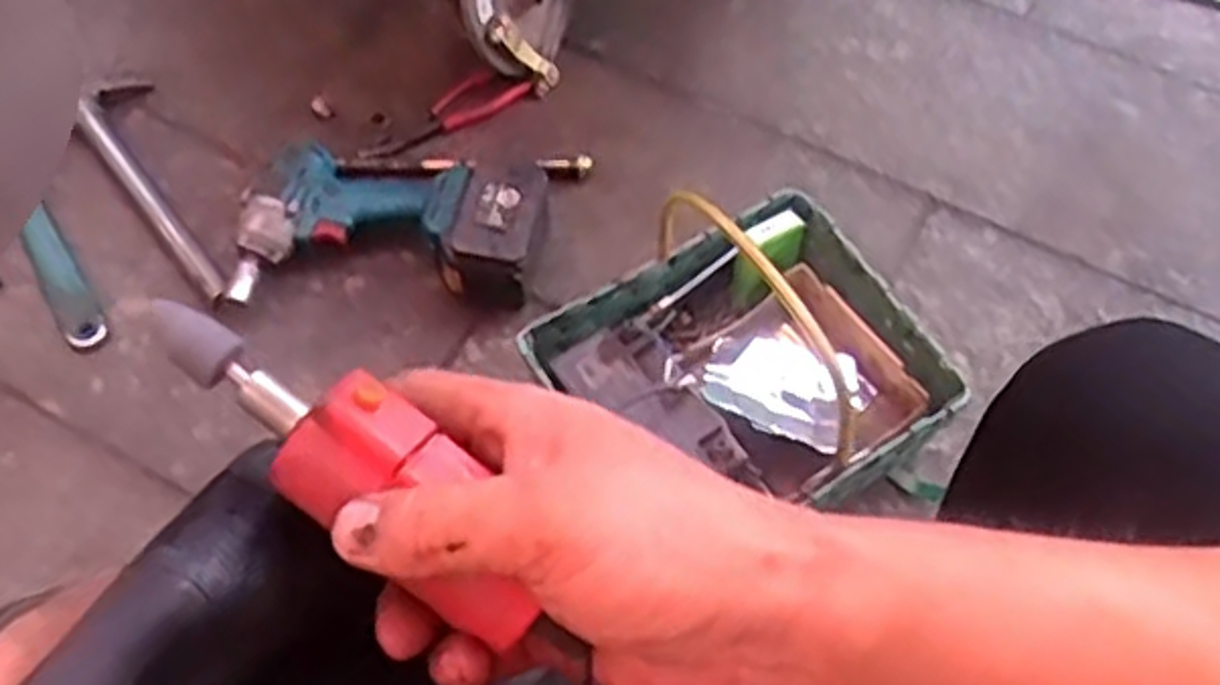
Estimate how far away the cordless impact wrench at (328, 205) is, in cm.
101.1
